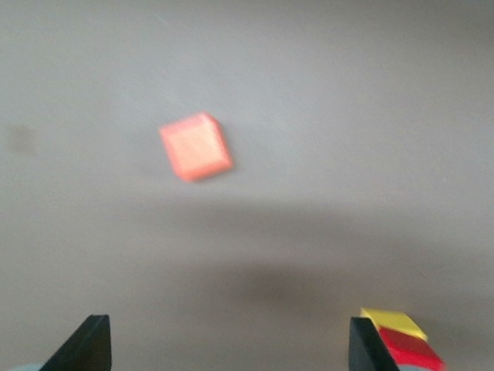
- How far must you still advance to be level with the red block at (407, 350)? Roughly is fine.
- 19 cm
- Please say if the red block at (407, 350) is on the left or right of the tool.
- right
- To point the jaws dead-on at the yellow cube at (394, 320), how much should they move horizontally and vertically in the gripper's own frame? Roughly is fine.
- 15 cm to the right, 12 cm down
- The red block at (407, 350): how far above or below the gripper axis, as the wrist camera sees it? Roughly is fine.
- 11 cm down
